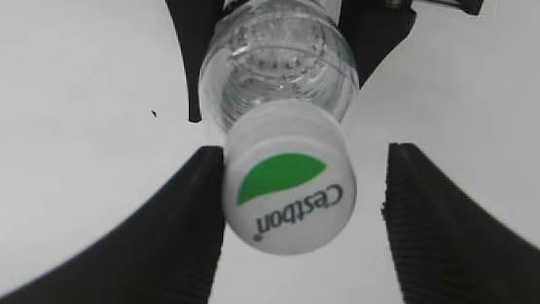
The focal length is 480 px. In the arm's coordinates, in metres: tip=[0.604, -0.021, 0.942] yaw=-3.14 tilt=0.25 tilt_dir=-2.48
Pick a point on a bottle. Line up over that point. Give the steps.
Bottle: pixel (279, 75)
Going straight down, the gripper lands at: (309, 182)
Offset right in the image ≈ -0.001 m
Offset up in the image ≈ 0.017 m
Image right, in the arm's axes = (cos(yaw), sin(yaw)) = (cos(-3.14), sin(-3.14)) = (-1.000, -0.002)
Image up, in the arm's axes = (-sin(yaw), cos(yaw)) = (0.002, -1.000)
Move = offset right × image right + offset up × image up = -0.001 × (-1.000, -0.002) + 0.017 × (0.002, -1.000) = (0.001, -0.017) m
Goal = tip + move = (0.604, -0.021) + (0.001, -0.017) = (0.605, -0.038) m
Length of the move = √(0.001² + (-0.017)²) = 0.017 m
Lined up already (within 0.02 m)? 0.017 < 0.02, so yes
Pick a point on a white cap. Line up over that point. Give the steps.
White cap: pixel (288, 188)
Going straight down, the gripper lands at: (309, 182)
Offset right in the image ≈ -0.007 m
Offset up in the image ≈ 0.006 m
Image right, in the arm's axes = (cos(yaw), sin(yaw)) = (cos(-3.14), sin(-3.14)) = (-1.000, -0.002)
Image up, in the arm's axes = (-sin(yaw), cos(yaw)) = (0.002, -1.000)
Move = offset right × image right + offset up × image up = -0.007 × (-1.000, -0.002) + 0.006 × (0.002, -1.000) = (0.007, -0.006) m
Goal = tip + move = (0.604, -0.021) + (0.007, -0.006) = (0.611, -0.027) m
Length of the move = √(0.007² + (-0.006)²) = 0.009 m
Lined up already (within 0.02 m)? 0.009 < 0.02, so yes
